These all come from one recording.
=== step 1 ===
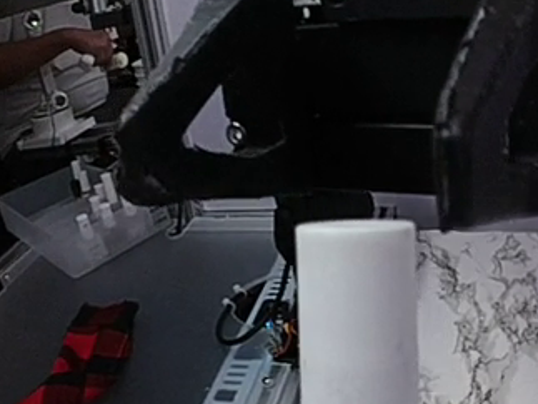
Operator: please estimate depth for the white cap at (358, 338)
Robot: 2.6 in
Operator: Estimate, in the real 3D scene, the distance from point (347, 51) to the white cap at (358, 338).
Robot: 4.0 in
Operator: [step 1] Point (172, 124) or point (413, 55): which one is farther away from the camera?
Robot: point (413, 55)
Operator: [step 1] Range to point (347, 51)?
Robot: 6.0 in
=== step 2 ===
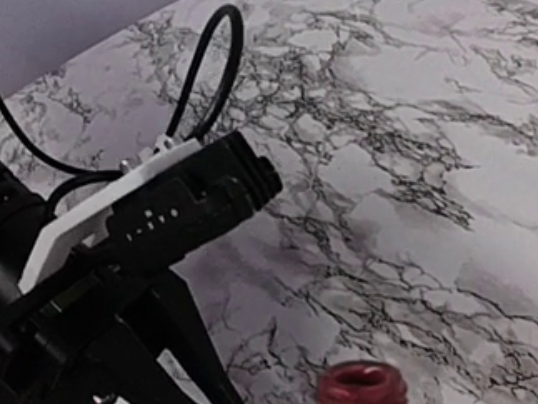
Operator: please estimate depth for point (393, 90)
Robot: 18.3 in
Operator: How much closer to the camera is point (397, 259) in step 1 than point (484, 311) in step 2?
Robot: 9.2 in
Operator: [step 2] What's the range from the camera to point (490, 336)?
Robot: 11.3 in
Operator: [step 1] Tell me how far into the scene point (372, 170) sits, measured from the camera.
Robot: 6.1 in
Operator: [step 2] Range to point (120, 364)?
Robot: 7.7 in
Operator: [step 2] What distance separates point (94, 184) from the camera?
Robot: 19.2 in
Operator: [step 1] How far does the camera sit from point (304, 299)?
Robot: 2.8 in
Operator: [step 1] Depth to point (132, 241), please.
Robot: 30.5 in
